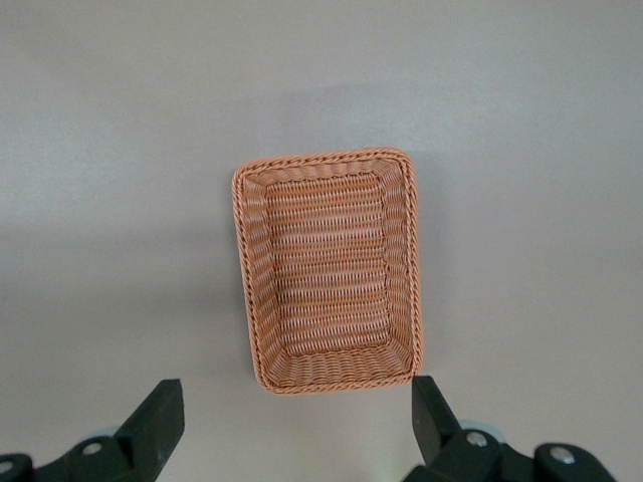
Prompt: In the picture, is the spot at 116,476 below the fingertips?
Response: yes

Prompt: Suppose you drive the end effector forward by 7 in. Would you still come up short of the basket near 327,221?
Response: yes

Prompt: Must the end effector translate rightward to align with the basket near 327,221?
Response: yes

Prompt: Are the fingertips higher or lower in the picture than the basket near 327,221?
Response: lower

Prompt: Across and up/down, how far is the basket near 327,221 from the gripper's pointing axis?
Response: 0.8 in right, 1.7 in up

